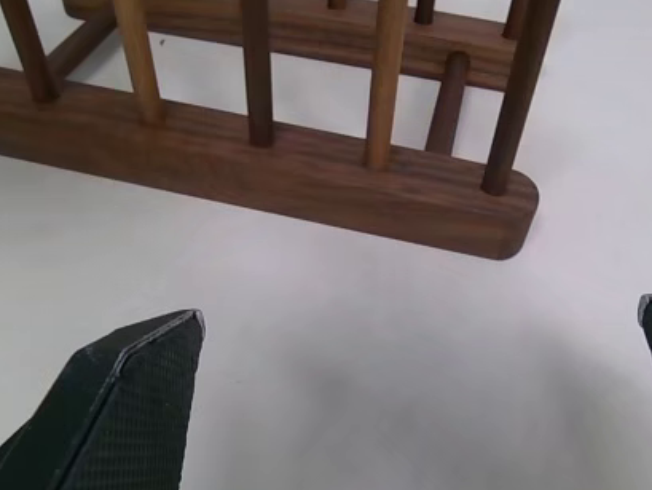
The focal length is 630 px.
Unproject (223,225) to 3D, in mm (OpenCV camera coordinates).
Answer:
(-31, -6, 197)

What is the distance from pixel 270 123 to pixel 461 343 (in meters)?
0.09

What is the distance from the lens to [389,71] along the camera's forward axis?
0.541 ft

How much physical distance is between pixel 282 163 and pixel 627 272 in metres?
0.11

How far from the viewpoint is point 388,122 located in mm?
175

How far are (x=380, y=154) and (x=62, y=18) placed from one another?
18.9cm

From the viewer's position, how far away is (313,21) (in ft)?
0.87

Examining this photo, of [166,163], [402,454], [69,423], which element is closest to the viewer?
[69,423]

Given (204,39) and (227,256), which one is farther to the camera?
(204,39)

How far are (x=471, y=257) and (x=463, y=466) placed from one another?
6.8 centimetres

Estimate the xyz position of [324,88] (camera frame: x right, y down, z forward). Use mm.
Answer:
(0, -63, 259)

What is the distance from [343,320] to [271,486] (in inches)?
1.97

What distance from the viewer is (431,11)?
0.26 metres

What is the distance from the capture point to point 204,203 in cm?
20.5

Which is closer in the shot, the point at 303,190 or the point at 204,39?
the point at 303,190

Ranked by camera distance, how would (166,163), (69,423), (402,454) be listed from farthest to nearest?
(166,163) > (402,454) > (69,423)

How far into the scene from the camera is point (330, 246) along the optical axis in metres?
0.19

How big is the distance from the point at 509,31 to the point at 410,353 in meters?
0.15

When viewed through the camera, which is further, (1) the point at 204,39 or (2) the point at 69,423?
(1) the point at 204,39

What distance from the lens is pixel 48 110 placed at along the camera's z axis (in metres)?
0.21

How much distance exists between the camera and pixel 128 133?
0.20m

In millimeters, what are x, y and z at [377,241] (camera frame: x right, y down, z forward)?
(16, -1, 192)

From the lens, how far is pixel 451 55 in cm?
25.8
